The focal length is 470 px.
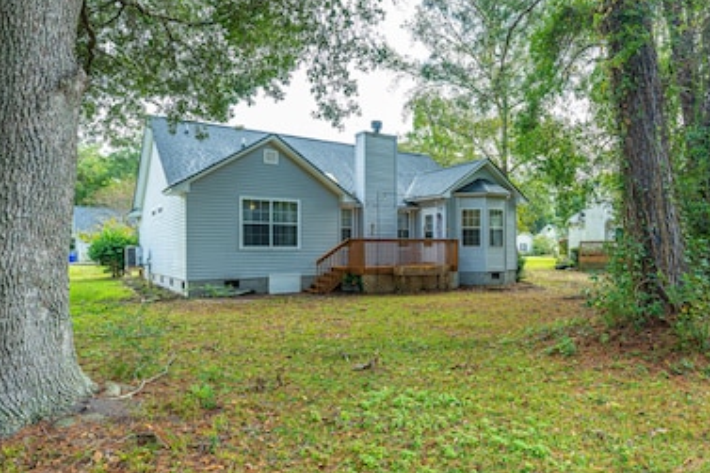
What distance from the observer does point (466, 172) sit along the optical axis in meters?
15.0

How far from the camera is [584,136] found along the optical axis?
7.38 metres

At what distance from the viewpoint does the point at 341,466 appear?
2960 mm

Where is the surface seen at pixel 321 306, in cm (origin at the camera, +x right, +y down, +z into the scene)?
(-65, 164, 1107)

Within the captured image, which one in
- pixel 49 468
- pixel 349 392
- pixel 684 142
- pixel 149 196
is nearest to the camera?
pixel 49 468

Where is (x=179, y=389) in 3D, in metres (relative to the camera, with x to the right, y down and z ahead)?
(-1.59, 1.47, 4.79)

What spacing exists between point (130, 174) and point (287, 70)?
137 feet

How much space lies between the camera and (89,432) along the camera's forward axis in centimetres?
366

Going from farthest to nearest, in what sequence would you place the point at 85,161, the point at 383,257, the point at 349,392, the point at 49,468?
the point at 85,161 → the point at 383,257 → the point at 349,392 → the point at 49,468

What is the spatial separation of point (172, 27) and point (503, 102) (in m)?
12.9

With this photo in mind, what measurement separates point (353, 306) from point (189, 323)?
11.4 feet

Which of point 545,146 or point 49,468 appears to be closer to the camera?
point 49,468

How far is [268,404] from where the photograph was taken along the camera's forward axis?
14.0 feet

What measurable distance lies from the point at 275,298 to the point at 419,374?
8.21m

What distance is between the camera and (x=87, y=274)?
2298 centimetres

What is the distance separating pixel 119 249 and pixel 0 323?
59.3 feet

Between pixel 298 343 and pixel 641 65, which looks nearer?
pixel 641 65

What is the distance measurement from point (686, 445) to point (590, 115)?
20.0 feet

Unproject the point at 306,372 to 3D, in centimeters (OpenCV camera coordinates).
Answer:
(-47, 151, 527)

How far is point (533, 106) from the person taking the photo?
285 inches

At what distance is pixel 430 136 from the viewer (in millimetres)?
22717

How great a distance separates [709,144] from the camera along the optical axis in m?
5.62

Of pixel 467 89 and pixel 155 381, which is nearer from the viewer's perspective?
pixel 155 381
